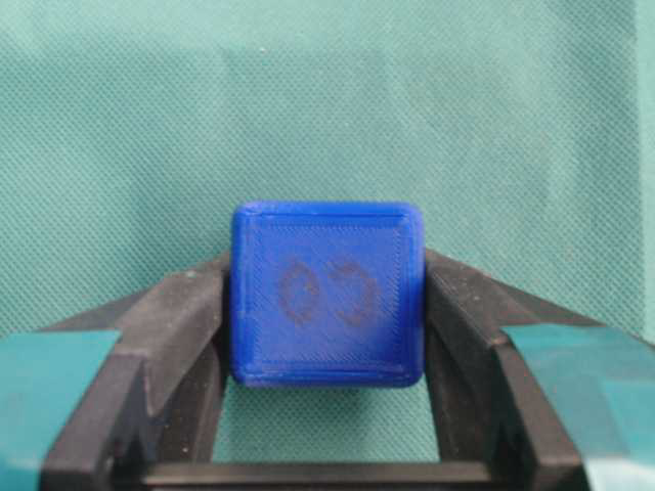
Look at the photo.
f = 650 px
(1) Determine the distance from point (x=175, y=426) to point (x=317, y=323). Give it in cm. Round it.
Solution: 3cm
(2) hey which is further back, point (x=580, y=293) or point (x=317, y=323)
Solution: point (x=580, y=293)
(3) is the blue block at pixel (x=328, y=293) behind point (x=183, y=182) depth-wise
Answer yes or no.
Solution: no
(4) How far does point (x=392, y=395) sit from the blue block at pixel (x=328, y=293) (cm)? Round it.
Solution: 5cm
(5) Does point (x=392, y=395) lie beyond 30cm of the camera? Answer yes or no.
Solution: no
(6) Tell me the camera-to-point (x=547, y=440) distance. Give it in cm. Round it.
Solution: 8cm
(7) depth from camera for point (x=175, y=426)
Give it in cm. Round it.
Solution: 12cm
